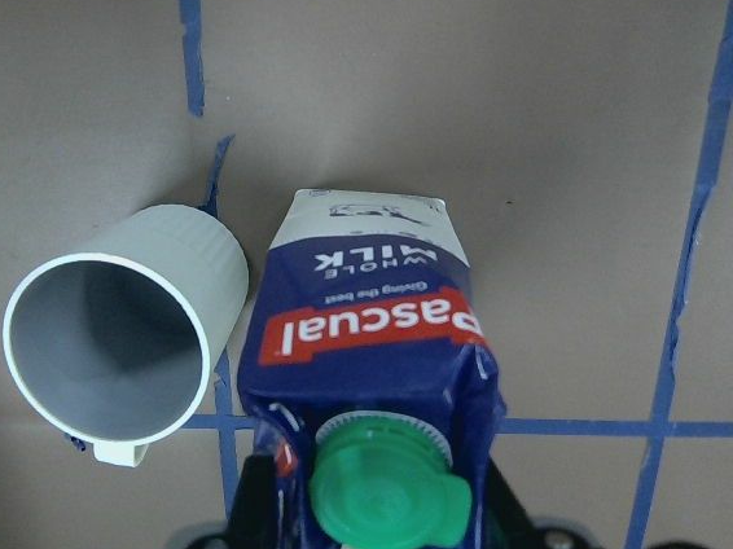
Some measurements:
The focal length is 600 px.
In the tool frame, the cup's up/down displacement from the approach line is 1.6 cm up.
From the lens, the cup is about 30.5 cm away.
Centering the tool tip on the cup calls for a sideways translation of 11.6 cm to the left.
